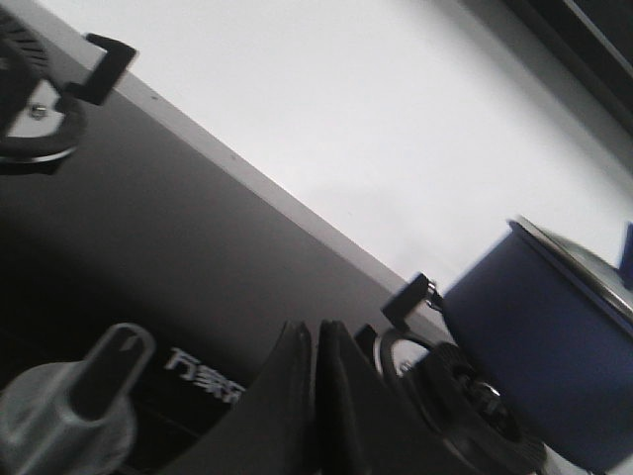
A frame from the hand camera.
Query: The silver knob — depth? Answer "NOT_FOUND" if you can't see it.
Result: Approx. 13.9 cm
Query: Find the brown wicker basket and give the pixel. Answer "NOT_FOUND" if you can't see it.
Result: NOT_FOUND
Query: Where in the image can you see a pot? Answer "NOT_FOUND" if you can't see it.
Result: x=549, y=341
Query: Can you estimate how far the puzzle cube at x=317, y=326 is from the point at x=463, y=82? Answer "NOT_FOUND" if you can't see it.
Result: NOT_FOUND
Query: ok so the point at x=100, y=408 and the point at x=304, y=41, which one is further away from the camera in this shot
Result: The point at x=304, y=41
